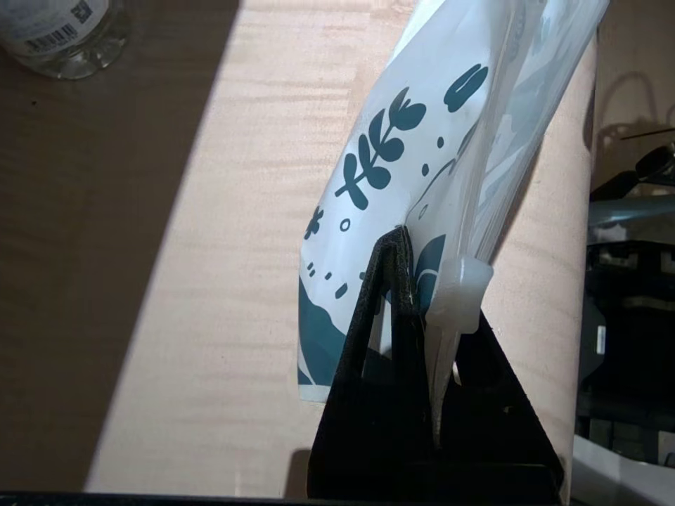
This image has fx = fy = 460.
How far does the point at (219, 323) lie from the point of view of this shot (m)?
0.217 m

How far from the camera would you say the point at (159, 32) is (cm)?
27.4 cm

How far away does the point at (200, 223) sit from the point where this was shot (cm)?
23.4 cm

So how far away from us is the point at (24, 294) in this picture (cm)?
23.7 cm

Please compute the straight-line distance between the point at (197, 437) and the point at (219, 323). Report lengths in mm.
50 mm

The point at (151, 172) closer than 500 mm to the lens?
yep

